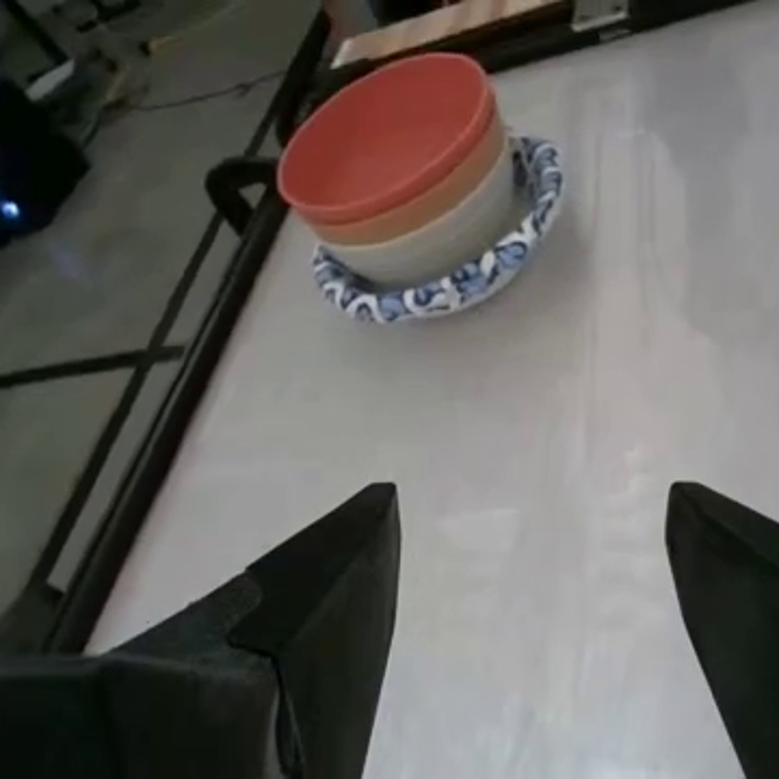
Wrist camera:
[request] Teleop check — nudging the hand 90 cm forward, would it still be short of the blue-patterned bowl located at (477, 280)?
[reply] No.
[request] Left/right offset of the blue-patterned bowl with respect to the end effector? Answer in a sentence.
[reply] The left-right offset of the blue-patterned bowl with respect to the end effector is 0.6 cm to the left.
